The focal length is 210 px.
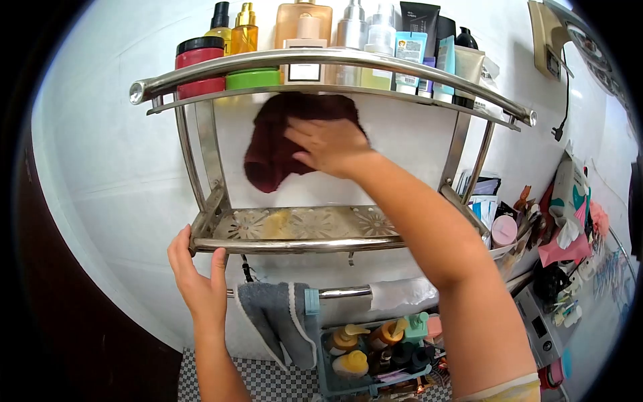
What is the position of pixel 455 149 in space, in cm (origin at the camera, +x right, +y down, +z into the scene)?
(24.6, -12.0, 34.6)

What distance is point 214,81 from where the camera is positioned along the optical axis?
0.163 metres

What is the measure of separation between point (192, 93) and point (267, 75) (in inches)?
3.43

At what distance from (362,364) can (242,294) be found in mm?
389

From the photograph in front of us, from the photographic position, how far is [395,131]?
0.319m

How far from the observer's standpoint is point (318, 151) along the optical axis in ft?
0.928

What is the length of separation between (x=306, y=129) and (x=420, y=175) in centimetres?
23.8

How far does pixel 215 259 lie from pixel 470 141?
486 millimetres

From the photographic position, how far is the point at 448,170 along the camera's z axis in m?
0.377

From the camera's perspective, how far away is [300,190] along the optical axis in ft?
1.210

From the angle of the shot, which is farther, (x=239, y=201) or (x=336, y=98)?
(x=239, y=201)

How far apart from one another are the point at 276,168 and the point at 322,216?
0.370 feet

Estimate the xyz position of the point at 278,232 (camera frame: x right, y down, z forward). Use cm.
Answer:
(-8.4, 3.7, 31.2)

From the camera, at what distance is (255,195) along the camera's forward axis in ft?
1.191

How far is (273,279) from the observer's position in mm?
497

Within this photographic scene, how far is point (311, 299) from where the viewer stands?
31.4 centimetres

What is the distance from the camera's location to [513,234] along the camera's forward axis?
362mm

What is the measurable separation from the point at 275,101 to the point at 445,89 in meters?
0.226

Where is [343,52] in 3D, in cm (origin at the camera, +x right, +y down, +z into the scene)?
(0.9, -12.5, 12.9)
